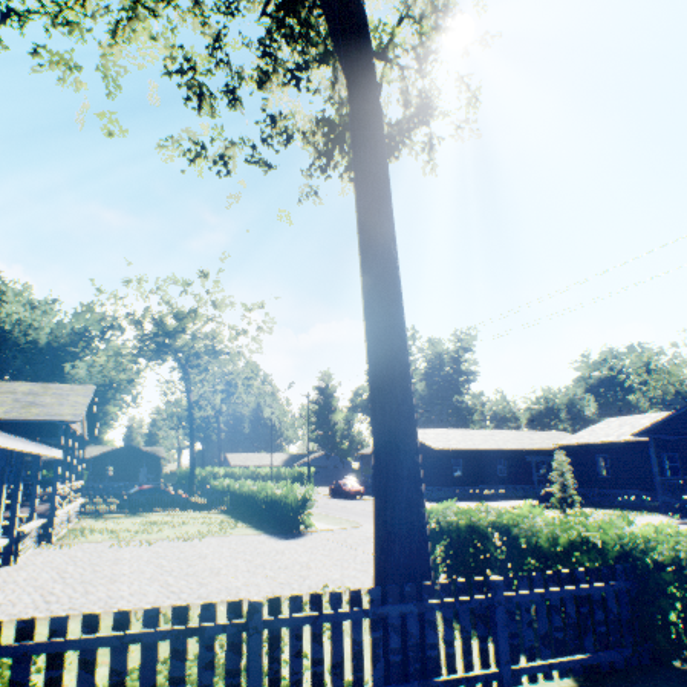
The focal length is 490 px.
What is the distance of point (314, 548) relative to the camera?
16.5 meters

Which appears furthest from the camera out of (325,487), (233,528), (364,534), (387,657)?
(325,487)

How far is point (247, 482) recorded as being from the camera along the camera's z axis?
31319mm

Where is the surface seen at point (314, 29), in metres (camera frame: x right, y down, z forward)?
(-0.62, -6.16, 9.78)

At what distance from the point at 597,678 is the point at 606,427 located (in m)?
38.5

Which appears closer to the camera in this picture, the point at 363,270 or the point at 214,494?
the point at 363,270

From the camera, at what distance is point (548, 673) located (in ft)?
20.2

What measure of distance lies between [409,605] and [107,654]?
15.1 feet

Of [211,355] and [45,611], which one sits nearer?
[45,611]

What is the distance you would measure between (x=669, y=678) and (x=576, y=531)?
1.99m

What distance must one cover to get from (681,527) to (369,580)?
18670 mm

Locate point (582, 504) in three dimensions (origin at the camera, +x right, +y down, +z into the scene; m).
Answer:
(17.56, 12.05, 38.02)

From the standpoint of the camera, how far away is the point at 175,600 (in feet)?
31.8

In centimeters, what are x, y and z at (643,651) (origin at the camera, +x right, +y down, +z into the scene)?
(382, 398, 660)

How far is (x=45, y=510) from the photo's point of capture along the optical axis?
1967 centimetres

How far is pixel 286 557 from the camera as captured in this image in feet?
48.2

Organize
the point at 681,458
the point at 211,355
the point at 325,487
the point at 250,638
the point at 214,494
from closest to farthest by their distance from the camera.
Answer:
the point at 250,638 < the point at 214,494 < the point at 681,458 < the point at 211,355 < the point at 325,487

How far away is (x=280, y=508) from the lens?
71.0ft

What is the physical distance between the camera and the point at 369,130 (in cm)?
746

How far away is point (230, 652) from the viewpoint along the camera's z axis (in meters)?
4.78

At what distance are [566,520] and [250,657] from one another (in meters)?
5.56

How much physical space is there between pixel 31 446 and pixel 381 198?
10.9 metres

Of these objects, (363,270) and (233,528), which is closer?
(363,270)
